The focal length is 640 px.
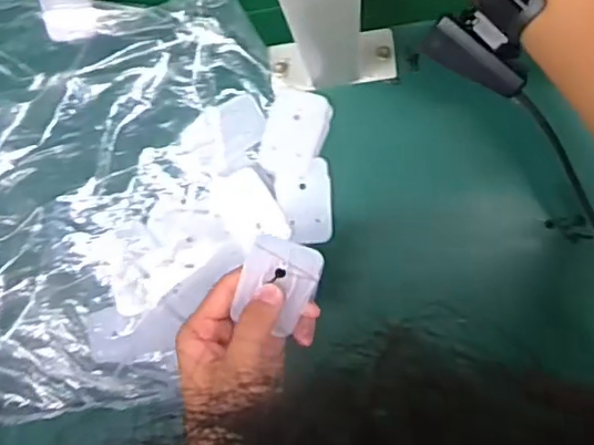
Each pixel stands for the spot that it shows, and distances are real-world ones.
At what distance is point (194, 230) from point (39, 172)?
15.4 centimetres

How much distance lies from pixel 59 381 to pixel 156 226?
16.6cm

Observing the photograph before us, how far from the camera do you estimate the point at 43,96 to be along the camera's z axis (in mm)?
543

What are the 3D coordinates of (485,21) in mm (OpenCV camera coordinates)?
(116, -123, 396)

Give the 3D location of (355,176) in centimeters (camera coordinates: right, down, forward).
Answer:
(4.7, -3.7, 52.0)

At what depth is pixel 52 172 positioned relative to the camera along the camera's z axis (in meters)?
0.546

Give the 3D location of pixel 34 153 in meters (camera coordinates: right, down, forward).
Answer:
(-0.220, -0.058, 0.530)

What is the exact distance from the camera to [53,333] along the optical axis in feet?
1.790

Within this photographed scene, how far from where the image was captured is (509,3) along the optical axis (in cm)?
37.0

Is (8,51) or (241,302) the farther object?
(8,51)

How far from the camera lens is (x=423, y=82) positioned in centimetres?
51.3

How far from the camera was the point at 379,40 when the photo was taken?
19.93 inches

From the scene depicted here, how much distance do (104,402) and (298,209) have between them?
0.789ft

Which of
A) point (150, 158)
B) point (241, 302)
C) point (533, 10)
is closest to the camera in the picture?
point (533, 10)

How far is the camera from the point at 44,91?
1.792 feet

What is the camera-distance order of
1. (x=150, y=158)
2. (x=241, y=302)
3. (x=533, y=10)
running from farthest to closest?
(x=150, y=158) > (x=241, y=302) > (x=533, y=10)

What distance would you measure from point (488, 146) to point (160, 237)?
10.77 inches

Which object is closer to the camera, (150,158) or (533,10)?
(533,10)

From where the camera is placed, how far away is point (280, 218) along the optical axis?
0.512 meters

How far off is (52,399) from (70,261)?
0.126m

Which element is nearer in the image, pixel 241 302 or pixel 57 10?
pixel 241 302

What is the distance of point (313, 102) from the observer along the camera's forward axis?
1.676 ft

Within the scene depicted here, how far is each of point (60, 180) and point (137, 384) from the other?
0.190 m
